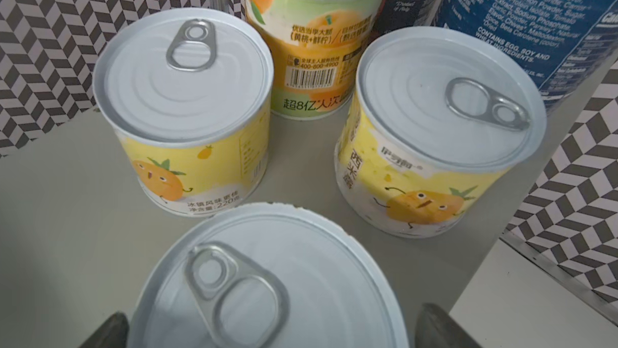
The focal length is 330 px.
<question>Are my fingertips within 0.06m of the round white-lidded can near column 181, row 76?</question>
<answer>no</answer>
